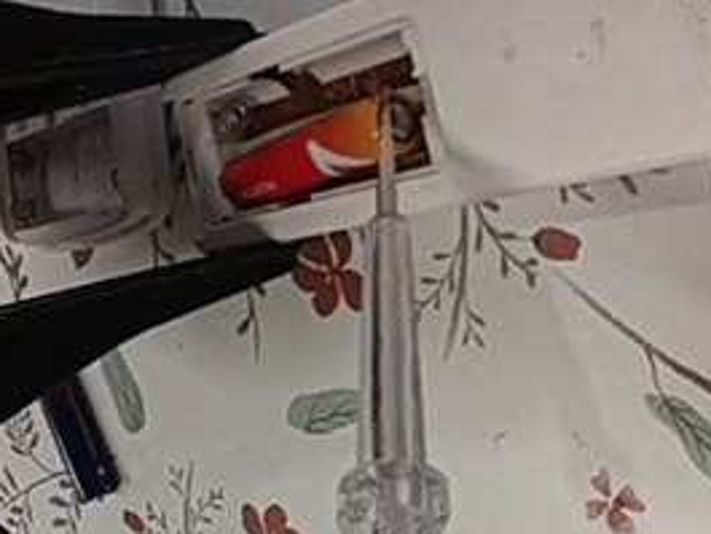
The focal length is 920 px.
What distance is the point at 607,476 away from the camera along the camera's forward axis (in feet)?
0.480

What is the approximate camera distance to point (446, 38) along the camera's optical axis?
0.430 feet

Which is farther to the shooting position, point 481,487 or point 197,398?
point 197,398

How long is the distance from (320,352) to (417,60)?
2.66 inches

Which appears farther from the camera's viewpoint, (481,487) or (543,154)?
(481,487)

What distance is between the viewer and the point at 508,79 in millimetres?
126

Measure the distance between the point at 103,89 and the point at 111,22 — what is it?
0.059 feet

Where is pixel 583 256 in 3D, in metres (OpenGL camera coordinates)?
(0.037, 0.002, -0.145)

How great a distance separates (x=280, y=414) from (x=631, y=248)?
0.274 feet

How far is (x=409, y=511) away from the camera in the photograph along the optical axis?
96 millimetres

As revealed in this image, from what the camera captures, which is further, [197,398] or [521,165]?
[197,398]

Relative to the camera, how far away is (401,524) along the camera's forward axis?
9.5 cm

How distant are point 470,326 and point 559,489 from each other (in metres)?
0.033

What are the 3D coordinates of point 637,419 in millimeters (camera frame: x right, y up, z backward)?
(46, -25, -143)

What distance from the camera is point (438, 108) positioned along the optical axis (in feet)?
0.439

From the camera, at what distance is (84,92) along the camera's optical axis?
160 millimetres

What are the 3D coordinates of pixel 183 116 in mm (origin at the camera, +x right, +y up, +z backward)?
(-33, 29, -172)

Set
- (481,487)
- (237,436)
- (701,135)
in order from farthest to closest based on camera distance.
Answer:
(237,436) → (481,487) → (701,135)

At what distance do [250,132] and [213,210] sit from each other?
1.6 cm

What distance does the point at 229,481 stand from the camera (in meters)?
0.201

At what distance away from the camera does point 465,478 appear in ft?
0.536

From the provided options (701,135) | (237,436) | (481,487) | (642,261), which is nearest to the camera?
(701,135)
